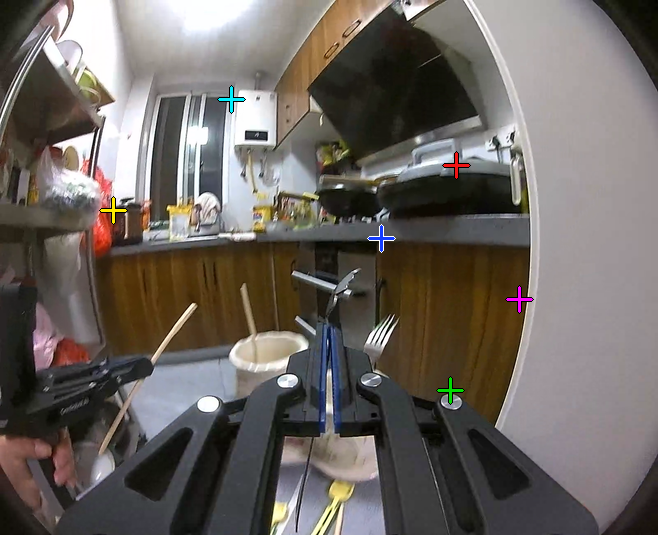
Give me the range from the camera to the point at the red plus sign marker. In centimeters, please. 38.8 centimetres.
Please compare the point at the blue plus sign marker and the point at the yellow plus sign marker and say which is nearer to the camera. The point at the blue plus sign marker.
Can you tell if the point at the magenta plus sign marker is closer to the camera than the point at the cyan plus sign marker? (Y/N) Y.
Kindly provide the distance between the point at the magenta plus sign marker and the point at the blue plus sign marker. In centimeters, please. 33.9 centimetres.
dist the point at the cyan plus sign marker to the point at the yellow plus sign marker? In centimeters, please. 155.0 centimetres.
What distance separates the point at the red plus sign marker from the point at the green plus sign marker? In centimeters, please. 44.4 centimetres.
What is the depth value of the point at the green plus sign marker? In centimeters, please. 43.9 centimetres.
